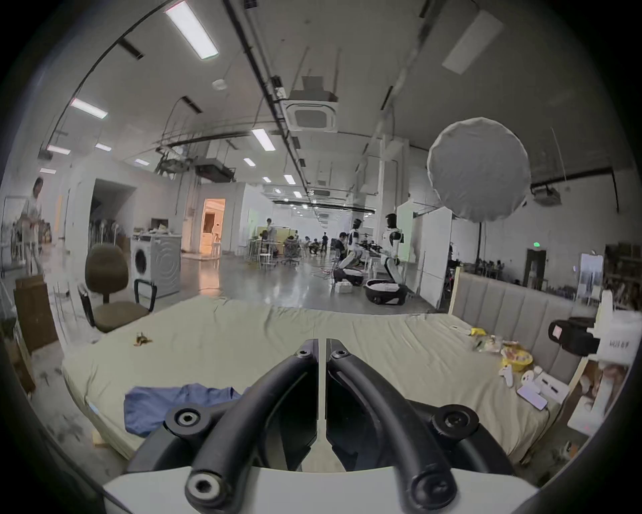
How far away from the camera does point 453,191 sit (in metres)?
1.20

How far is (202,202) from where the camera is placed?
21.573ft

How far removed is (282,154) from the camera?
6775 millimetres

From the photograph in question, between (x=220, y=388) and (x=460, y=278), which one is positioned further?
(x=460, y=278)

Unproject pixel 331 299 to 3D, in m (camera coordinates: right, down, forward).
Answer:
(0.169, 0.720, 3.244)

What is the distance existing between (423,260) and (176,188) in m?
8.70

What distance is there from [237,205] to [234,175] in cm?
146.6

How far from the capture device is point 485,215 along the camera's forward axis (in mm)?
1114

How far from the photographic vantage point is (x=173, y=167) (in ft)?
17.40

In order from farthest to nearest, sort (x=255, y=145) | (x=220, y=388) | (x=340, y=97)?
1. (x=255, y=145)
2. (x=340, y=97)
3. (x=220, y=388)

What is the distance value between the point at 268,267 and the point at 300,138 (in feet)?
17.13

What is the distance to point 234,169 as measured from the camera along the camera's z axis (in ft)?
22.43

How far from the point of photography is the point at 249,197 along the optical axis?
7020 millimetres

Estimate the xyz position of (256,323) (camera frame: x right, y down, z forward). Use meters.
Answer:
(-0.343, 0.346, 0.933)

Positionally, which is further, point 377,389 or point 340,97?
point 340,97

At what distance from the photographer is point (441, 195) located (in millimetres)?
1287

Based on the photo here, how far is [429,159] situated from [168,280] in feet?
10.70

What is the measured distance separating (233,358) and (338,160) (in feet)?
27.32

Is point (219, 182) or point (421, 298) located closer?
point (421, 298)

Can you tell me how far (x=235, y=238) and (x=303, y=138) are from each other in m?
4.75

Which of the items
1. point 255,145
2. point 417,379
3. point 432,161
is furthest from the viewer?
point 255,145

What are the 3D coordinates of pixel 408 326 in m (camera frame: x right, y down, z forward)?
(0.542, 0.428, 1.065)

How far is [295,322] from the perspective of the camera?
3.343ft
